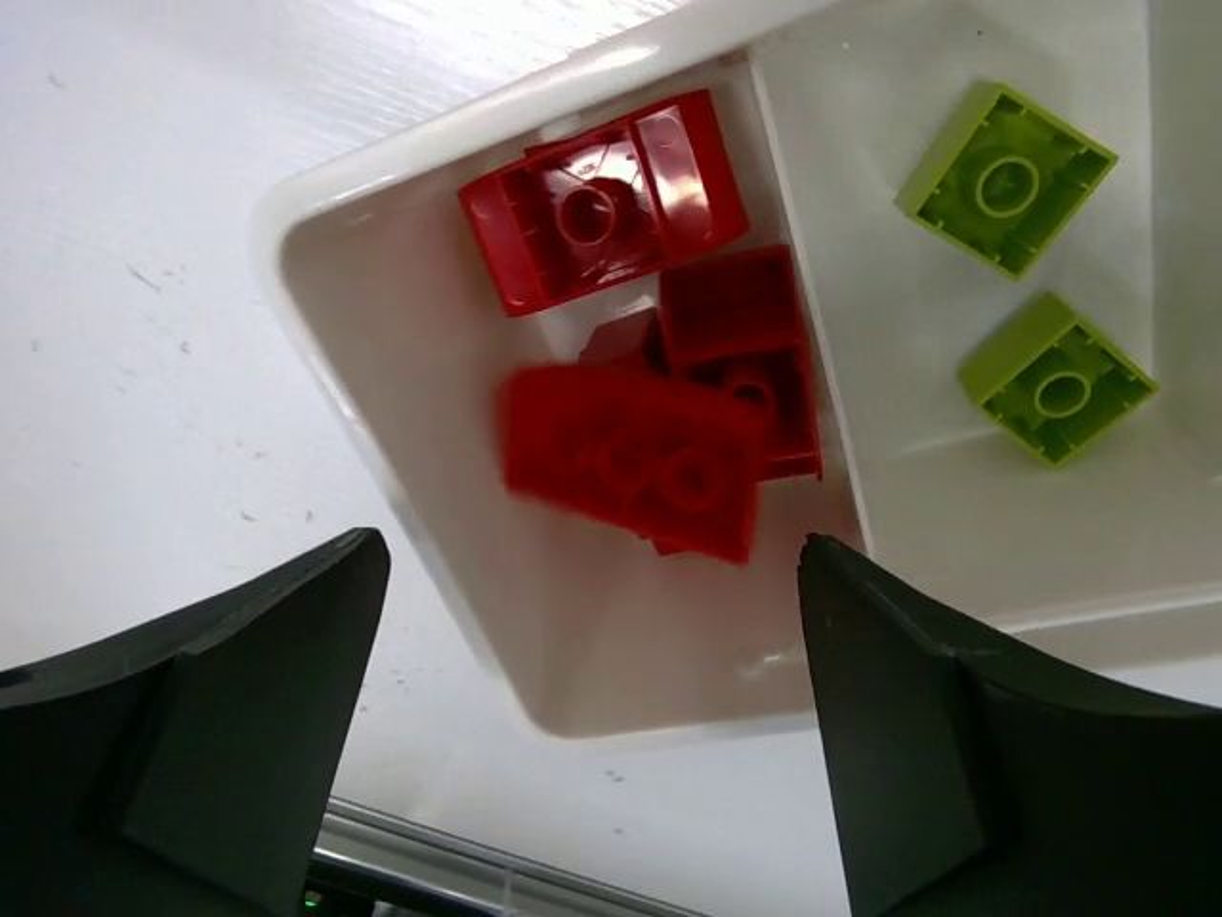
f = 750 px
Prompt: Suppose a robot drags the lime green brick at x=1007, y=170 a little to the right. Relative to the image, is that away from the centre or toward the centre?
Response: away from the centre

Prompt: For the lime green brick at x=1007, y=170 to be deleted by the crop, which half of the frame should be trimmed off, right or left?
Response: right

